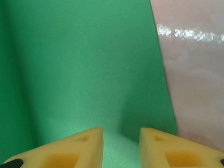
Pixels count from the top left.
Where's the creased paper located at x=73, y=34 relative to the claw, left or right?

Left

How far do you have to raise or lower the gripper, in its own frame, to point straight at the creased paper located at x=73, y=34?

3.6 cm up

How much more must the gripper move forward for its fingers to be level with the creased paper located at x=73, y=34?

3.4 cm

